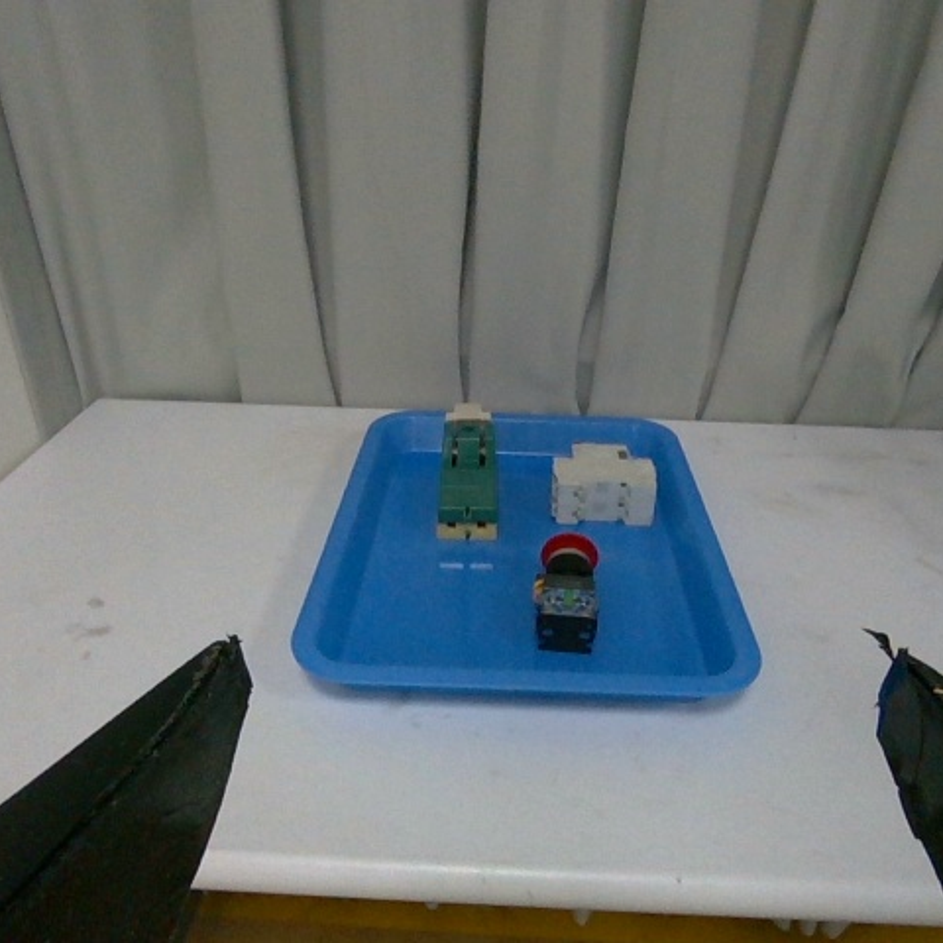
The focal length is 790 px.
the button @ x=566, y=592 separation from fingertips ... 0.37m
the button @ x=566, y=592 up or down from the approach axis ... down
